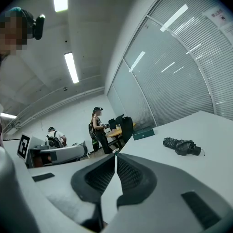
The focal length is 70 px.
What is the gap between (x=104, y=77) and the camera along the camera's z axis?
245.8cm

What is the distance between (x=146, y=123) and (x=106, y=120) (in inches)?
71.62

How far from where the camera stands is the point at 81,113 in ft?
9.09

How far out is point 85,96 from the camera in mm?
2909

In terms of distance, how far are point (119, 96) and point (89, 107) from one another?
150.0cm

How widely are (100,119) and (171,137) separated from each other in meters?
2.71

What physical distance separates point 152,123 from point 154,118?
151 mm

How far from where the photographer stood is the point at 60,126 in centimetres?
243.0

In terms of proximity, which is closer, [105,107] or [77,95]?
[77,95]

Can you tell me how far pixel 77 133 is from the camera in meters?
2.60

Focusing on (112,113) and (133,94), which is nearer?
(133,94)

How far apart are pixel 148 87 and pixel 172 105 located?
53.3 centimetres

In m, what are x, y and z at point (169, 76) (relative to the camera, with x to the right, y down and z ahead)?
(0.753, -0.572, 0.753)

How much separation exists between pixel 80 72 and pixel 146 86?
2.57m

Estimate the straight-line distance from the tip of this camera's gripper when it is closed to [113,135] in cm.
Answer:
160.8

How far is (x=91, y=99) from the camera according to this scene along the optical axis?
9.738 ft

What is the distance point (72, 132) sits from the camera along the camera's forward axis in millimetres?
2528

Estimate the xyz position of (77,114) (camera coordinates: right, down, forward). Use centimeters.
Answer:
(-168.1, -7.1, 271.2)

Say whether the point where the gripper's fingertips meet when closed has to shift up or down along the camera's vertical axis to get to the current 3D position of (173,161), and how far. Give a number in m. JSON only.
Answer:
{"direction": "down", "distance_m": 0.181}

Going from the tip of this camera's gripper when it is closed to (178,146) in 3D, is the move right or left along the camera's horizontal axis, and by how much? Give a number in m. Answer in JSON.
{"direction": "right", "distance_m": 0.351}

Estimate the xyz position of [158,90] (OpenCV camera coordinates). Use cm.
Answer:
(70.2, -44.5, 101.6)

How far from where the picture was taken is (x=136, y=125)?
2.00m

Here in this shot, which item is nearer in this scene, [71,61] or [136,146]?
[136,146]

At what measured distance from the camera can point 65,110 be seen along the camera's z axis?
8.515 ft

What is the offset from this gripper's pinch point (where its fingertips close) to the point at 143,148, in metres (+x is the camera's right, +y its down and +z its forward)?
(0.228, 0.219, 0.416)

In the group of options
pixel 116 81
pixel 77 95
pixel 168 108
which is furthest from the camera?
pixel 77 95

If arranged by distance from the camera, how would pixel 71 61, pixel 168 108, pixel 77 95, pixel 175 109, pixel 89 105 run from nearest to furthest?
pixel 175 109
pixel 168 108
pixel 71 61
pixel 77 95
pixel 89 105
